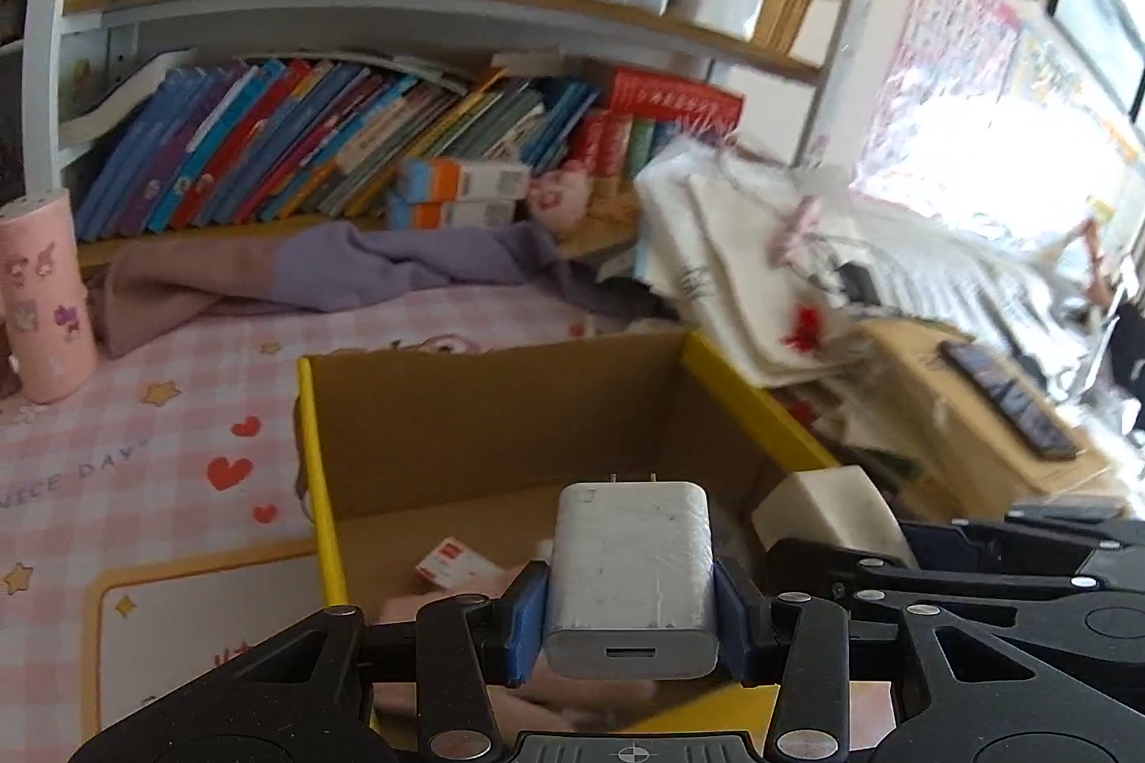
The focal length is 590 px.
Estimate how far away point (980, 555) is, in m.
0.187
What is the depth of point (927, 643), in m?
0.080
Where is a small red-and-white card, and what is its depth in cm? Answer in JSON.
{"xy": [447, 566], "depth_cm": 29.5}
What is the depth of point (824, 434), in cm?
50.6
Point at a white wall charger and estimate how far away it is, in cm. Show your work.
Pixel: (632, 563)
Endpoints: (549, 581), (713, 581)
Span in pixels = 713 - 549 = 164 px
Real span: about 3.6 cm
Depth = focal length * real span / span in pixels = 590 * 3.6 / 164 = 13.0 cm
